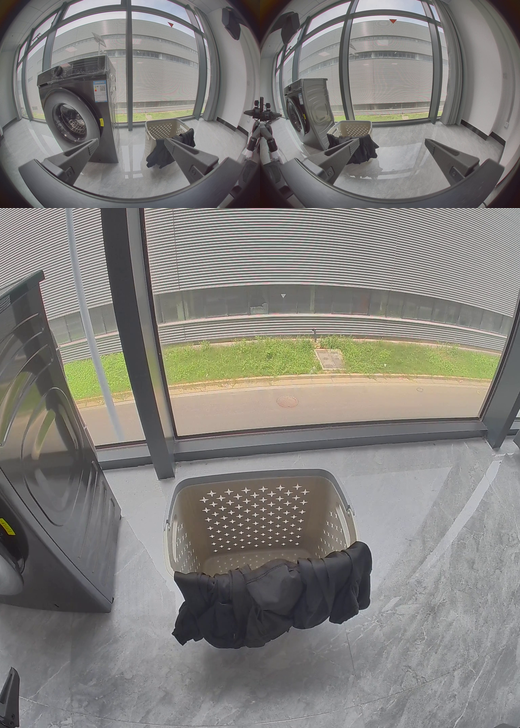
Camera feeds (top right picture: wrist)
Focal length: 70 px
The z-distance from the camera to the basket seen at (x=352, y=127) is 26.5 inches.
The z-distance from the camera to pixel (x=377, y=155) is 25.0 inches.
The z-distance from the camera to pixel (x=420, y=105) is 47.6 inches.
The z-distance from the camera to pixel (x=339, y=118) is 44.3 inches.
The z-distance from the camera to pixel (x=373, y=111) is 45.5 inches.
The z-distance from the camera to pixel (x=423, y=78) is 42.5 inches.
